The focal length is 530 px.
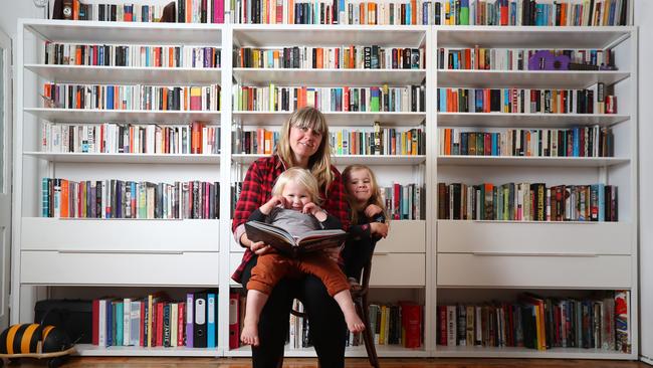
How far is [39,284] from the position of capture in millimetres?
2896

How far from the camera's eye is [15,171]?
2932 mm

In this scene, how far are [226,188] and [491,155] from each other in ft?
5.15

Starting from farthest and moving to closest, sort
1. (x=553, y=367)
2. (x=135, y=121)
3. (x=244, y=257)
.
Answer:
(x=135, y=121)
(x=553, y=367)
(x=244, y=257)

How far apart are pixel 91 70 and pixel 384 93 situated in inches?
67.5

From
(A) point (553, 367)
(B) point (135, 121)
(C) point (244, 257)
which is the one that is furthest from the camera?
(B) point (135, 121)

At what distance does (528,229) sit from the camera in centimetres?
296

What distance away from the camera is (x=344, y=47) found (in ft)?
10.8

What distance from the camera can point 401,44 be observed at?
3.33m

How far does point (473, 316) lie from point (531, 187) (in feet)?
2.73

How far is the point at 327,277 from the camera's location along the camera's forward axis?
176 cm

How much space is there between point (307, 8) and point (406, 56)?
650 mm

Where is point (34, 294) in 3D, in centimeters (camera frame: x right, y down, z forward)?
(-181, 68, 328)

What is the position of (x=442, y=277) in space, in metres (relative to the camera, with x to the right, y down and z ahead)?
(0.65, 0.52, 2.95)

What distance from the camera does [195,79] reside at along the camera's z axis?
129 inches

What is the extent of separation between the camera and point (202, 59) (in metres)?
3.13

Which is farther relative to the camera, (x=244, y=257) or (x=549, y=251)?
(x=549, y=251)

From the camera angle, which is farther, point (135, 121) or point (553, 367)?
point (135, 121)

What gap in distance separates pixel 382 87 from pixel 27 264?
225cm

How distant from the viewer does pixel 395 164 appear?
3.35 m

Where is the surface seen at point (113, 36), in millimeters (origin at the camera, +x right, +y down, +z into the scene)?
(-1302, -898, 3223)

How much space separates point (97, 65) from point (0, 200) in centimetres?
97
